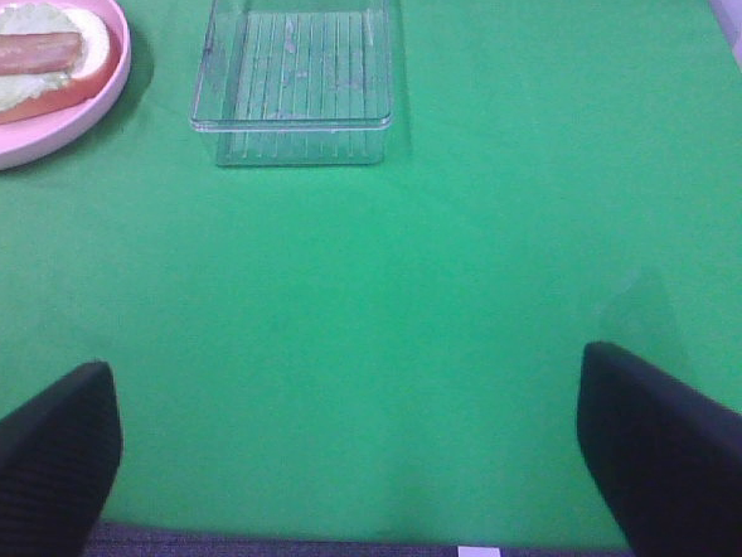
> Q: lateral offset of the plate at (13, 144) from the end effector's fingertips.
About 22.7 centimeters to the left, I think.
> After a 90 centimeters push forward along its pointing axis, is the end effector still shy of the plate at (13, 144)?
No
